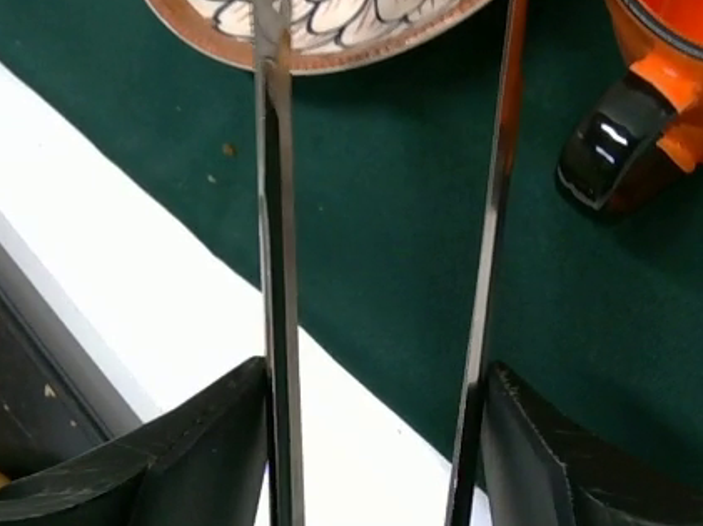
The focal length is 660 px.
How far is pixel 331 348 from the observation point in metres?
0.237

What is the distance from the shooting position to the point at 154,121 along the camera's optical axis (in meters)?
0.292

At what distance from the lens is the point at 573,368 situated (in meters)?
0.195

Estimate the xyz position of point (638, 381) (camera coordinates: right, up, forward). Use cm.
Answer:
(8.5, -3.5, 18.6)

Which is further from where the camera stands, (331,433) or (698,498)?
(331,433)

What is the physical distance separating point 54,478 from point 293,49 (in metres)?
0.186

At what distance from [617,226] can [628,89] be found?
7.0 centimetres

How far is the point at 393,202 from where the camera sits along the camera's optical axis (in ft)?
0.760

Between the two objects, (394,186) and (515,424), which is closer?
(515,424)

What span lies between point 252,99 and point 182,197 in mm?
50

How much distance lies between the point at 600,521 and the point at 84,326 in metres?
0.286

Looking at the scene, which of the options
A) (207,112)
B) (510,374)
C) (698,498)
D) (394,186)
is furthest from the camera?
(207,112)

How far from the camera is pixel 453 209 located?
22.1cm

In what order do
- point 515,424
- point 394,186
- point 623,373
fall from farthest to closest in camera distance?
point 394,186
point 623,373
point 515,424

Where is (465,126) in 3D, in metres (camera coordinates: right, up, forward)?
(0.039, 0.047, 0.223)

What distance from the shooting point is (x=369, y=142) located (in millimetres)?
240

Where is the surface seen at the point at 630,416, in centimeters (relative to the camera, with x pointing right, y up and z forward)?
(8.2, -4.5, 18.5)

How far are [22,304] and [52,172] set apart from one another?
0.065 meters

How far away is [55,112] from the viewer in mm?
335

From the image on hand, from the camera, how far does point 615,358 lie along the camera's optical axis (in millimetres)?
190

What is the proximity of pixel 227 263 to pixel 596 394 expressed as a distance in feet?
0.496

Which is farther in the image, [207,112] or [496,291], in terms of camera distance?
[207,112]

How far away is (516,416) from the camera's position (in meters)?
0.105
